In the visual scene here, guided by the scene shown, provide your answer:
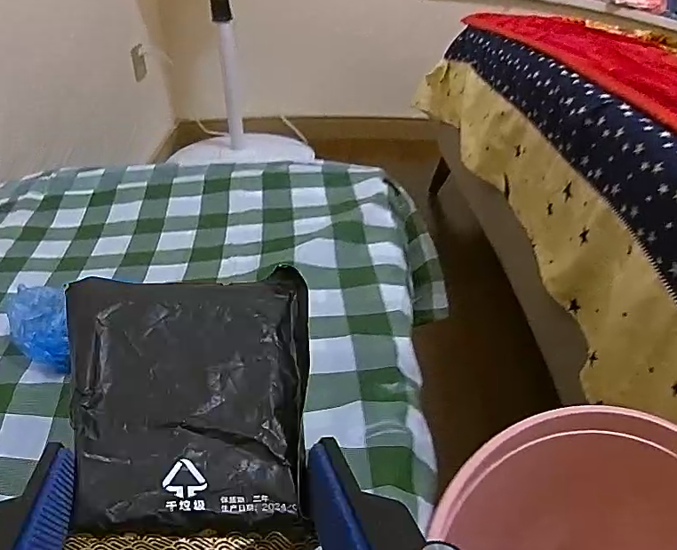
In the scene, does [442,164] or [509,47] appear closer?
[509,47]

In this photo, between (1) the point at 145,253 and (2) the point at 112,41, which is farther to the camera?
(2) the point at 112,41

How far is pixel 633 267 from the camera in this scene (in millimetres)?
427

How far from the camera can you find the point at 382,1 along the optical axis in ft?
4.57

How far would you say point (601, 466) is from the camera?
31.7cm

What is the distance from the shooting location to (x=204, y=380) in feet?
0.43

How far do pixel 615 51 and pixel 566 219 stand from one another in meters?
0.31

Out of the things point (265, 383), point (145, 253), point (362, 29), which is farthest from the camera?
point (362, 29)

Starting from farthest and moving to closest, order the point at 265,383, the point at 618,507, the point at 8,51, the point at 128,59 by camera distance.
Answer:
the point at 128,59
the point at 8,51
the point at 618,507
the point at 265,383

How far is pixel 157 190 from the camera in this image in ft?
1.72

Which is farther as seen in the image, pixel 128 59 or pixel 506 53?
pixel 128 59

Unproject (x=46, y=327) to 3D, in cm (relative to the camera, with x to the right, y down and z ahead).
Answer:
(-18.7, 3.3, 31.6)

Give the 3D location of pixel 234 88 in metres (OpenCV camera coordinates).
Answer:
(-0.242, -0.473, 1.306)

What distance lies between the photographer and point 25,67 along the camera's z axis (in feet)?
2.20

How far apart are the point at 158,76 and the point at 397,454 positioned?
134.9 cm

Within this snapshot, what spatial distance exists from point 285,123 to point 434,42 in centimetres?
50.5

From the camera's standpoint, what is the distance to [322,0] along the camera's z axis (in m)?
1.38

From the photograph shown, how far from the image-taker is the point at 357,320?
354mm

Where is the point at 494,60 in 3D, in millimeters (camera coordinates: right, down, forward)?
(268, -340, 815)

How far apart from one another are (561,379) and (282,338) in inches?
20.29

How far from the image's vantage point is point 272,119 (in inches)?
60.16

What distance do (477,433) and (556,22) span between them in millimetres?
711

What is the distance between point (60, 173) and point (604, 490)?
610mm
